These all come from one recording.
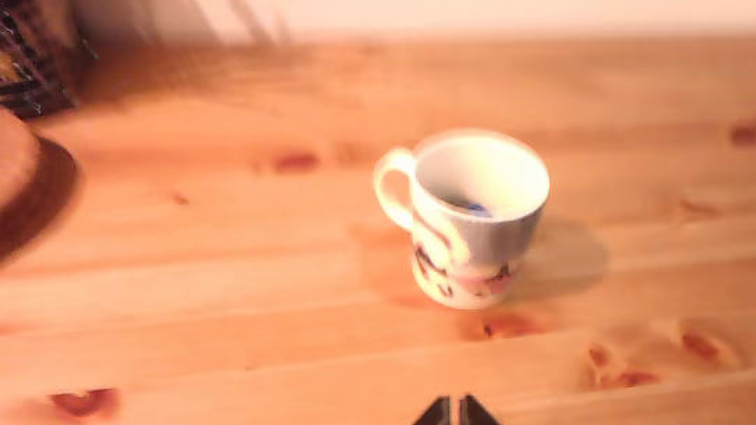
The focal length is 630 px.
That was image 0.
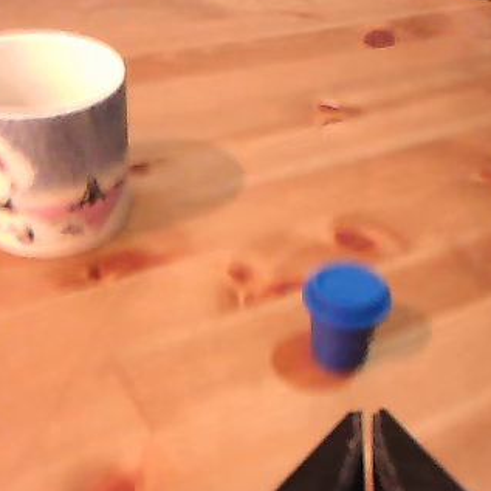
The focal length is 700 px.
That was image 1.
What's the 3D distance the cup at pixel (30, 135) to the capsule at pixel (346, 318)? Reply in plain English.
Straight-line distance, the cup at pixel (30, 135) to the capsule at pixel (346, 318): 15.2 cm.
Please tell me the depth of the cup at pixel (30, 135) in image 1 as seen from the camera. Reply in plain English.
The range from the camera to the cup at pixel (30, 135) in image 1 is 29.2 cm.
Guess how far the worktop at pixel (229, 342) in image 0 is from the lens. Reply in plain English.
The camera is separated from the worktop at pixel (229, 342) in image 0 by 37.1 cm.
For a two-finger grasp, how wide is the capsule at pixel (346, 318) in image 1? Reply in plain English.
The real width of the capsule at pixel (346, 318) in image 1 is roughly 3.0 cm.
